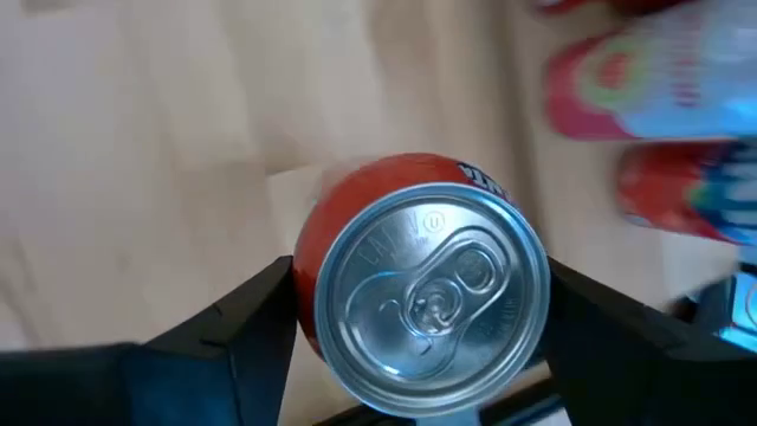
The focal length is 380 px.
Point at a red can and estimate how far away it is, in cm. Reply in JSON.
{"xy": [421, 295], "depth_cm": 8.3}
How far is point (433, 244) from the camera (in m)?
0.082
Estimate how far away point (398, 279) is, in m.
0.082
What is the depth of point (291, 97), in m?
0.240
